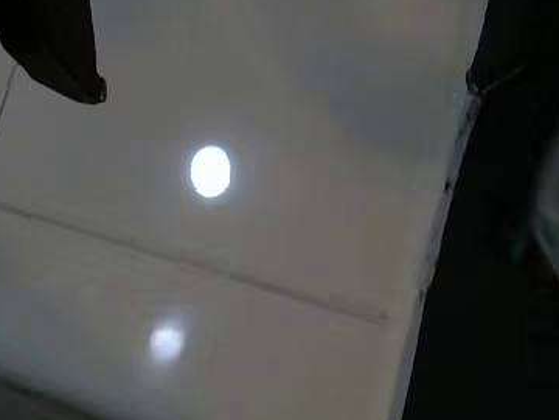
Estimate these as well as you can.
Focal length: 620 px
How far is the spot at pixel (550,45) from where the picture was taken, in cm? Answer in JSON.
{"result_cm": 8.8}

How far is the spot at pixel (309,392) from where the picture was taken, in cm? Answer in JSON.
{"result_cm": 62.4}

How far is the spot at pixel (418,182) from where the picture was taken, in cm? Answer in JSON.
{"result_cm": 65.0}

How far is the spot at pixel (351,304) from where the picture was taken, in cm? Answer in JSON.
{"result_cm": 62.9}

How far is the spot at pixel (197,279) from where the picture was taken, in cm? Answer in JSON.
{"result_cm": 68.6}

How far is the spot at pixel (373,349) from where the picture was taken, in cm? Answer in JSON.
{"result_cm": 61.5}

